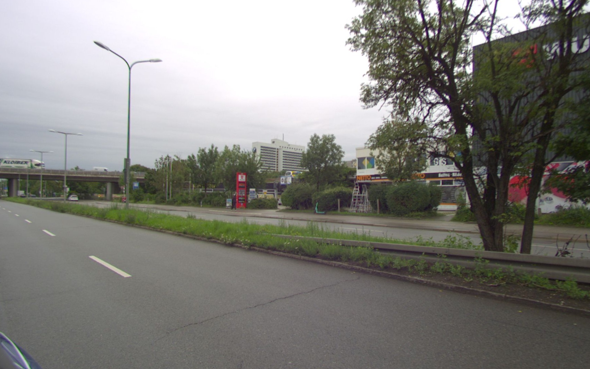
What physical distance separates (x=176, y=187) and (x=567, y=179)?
2247 inches

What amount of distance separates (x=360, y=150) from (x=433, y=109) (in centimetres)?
3898

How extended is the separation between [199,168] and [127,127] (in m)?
27.7

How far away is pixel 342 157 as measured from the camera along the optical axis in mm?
33344

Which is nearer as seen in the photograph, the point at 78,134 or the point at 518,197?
the point at 518,197

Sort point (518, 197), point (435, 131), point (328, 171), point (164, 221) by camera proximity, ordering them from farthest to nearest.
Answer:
point (328, 171)
point (518, 197)
point (164, 221)
point (435, 131)

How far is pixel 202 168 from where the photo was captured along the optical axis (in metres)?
48.7

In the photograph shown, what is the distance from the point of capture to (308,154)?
105ft

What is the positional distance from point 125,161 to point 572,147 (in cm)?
2215

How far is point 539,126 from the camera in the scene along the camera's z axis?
524cm

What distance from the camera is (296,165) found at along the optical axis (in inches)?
1330

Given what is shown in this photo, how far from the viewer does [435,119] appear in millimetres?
7283

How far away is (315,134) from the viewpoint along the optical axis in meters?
33.6

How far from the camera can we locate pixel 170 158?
61.9 m

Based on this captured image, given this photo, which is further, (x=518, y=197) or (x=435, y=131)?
(x=518, y=197)

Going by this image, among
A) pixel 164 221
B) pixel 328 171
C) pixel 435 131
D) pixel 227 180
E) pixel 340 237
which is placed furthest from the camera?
pixel 227 180

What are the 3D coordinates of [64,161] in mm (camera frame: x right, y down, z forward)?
(-26007, -2476, 38560)

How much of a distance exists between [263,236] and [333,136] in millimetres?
24411

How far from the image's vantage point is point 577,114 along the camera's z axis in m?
4.49

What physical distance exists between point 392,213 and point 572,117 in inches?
828

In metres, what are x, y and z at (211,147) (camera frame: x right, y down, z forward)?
(-12.57, -5.42, 51.07)

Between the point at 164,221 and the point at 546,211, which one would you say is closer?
the point at 164,221

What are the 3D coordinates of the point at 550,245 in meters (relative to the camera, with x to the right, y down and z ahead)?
(8.74, 2.04, 11.69)
